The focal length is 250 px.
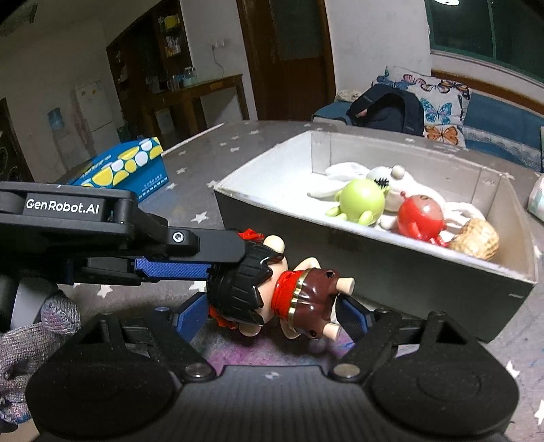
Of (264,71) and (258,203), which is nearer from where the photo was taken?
(258,203)

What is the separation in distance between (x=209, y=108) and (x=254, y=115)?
25.36 inches

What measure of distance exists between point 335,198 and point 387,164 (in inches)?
3.52

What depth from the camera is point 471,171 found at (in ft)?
0.745

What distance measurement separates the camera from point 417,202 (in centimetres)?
20.7

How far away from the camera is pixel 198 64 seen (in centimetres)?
228.6

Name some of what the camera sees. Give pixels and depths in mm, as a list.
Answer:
- butterfly cushion (439, 105): 1115 mm
- tan shell-like toy (476, 240): 169 mm
- white plush rabbit (391, 184): 248 mm
- grey box (374, 262): 164 mm
- dark backpack (388, 109): 1070 mm
- red round toy (420, 218): 200 mm

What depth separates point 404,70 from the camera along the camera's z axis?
4.115 feet

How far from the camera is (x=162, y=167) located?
1.417 feet

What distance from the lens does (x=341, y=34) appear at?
143.7 centimetres

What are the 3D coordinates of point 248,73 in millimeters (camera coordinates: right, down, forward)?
(-219, -1597, 2111)

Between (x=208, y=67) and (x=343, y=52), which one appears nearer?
(x=343, y=52)

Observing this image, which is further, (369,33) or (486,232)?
(369,33)

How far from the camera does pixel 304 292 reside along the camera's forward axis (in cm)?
12.1

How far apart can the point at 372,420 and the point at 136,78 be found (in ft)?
14.998

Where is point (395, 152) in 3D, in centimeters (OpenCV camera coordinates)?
(15.8, -10.6, 28.2)

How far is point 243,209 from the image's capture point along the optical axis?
220 mm

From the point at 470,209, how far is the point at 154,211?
441 mm
